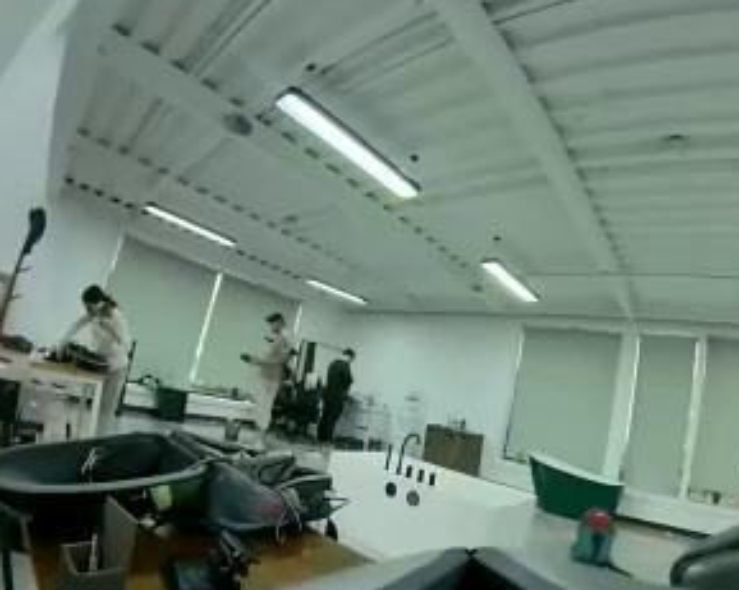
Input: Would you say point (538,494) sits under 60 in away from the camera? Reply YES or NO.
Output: NO
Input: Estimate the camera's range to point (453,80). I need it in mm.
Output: 2106 mm
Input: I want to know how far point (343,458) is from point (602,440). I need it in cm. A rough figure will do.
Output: 321 cm
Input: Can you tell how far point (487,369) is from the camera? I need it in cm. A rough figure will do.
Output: 476 cm
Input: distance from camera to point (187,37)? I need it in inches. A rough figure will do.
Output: 89 in
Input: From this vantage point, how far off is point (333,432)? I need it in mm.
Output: 5384 mm
